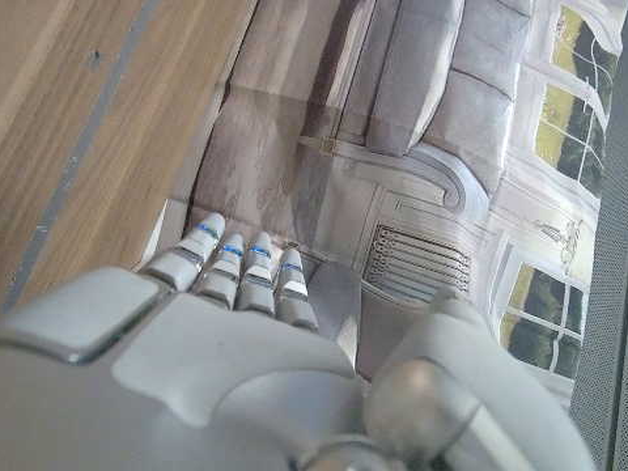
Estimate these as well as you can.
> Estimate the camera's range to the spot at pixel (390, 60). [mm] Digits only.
558
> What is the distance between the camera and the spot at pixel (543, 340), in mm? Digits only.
577
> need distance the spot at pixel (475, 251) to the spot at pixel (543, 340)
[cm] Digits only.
22.5
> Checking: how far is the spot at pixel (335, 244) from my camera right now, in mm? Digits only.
546
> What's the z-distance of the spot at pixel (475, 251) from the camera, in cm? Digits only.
54.0
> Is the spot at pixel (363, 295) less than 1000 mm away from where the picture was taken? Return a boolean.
True
